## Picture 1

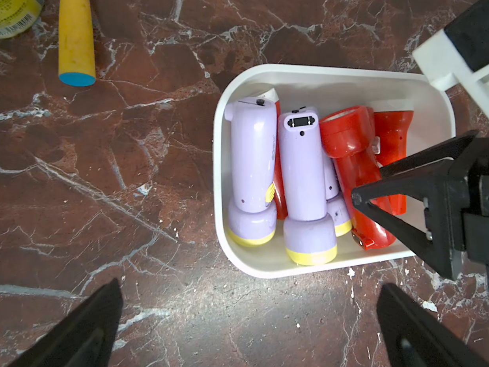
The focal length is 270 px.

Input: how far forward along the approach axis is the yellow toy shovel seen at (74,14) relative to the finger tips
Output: Estimated 171 mm.
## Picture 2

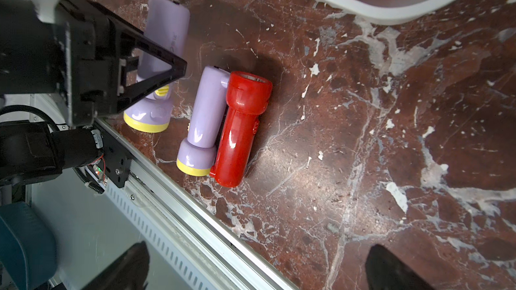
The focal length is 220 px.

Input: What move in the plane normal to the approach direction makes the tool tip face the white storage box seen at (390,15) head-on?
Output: 80 mm to the right and 84 mm up, then it's aligned.
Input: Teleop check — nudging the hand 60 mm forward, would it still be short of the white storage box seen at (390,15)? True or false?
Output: true
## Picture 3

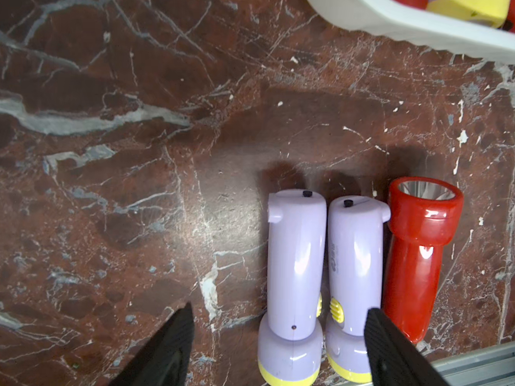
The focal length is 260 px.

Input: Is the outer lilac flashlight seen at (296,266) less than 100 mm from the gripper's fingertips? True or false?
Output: true
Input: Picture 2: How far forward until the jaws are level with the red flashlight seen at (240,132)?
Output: 145 mm more.
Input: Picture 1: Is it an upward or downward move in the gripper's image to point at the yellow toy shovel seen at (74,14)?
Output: Go up.
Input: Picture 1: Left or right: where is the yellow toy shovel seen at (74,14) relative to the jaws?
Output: Confirmed: left.
